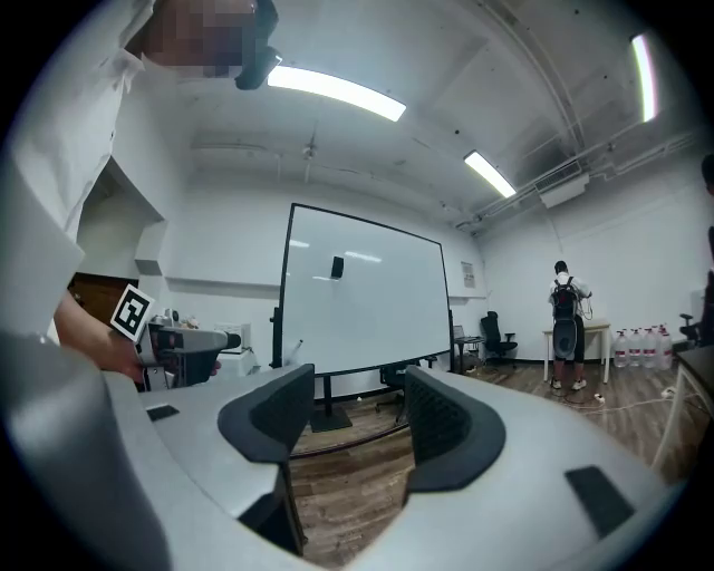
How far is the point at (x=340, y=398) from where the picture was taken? 2.02 metres.
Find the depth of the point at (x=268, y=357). 1.75 metres.
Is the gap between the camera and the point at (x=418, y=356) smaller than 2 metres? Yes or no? Yes.
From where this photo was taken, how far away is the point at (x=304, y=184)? 2.27 metres.
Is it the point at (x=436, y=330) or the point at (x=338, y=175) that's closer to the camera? The point at (x=436, y=330).
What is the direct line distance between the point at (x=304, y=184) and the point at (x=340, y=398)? 3.14 metres.
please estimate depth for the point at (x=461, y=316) 3.00 metres.
